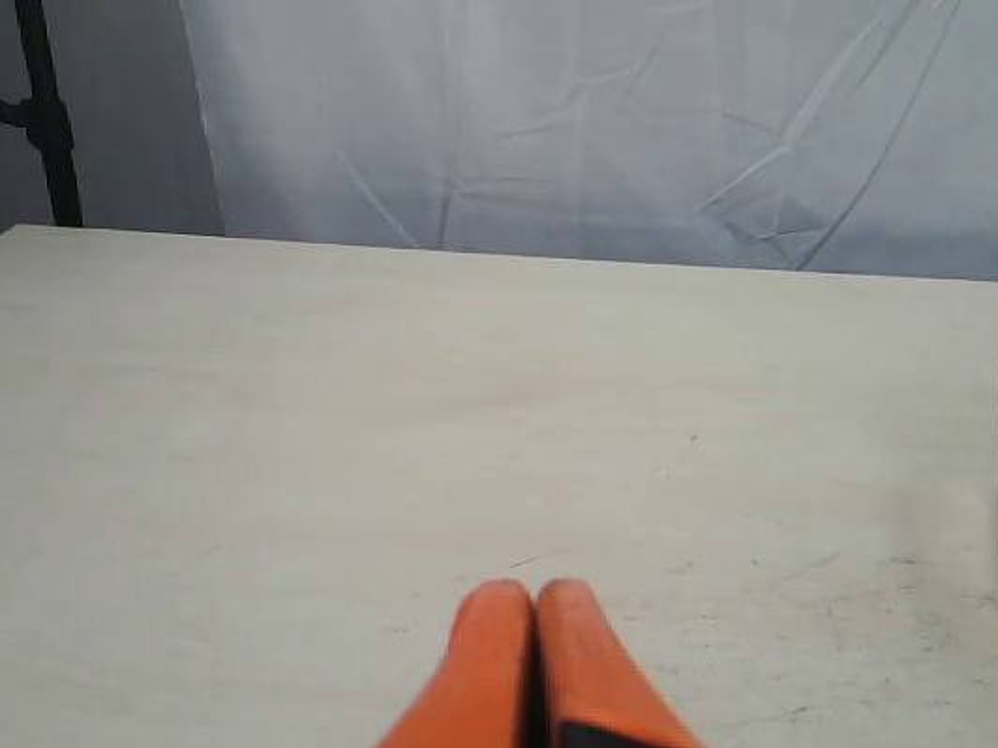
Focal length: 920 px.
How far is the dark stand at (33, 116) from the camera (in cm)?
69.4
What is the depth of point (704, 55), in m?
0.686
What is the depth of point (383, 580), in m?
0.394
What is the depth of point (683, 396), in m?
0.537
